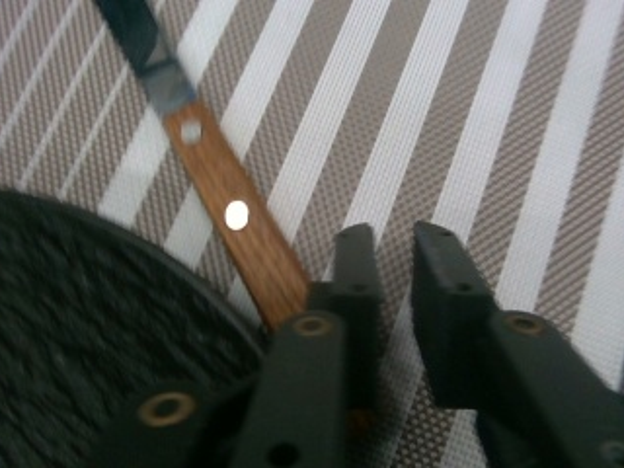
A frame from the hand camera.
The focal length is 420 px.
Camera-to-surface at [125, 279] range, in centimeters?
10.1 cm
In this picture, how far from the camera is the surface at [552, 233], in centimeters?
11.1 cm
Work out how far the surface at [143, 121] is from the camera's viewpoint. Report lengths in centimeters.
13.0 cm
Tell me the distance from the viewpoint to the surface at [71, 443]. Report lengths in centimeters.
10.4 cm
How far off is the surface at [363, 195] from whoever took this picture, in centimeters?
11.9 cm
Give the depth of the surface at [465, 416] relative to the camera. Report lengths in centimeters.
10.5 cm
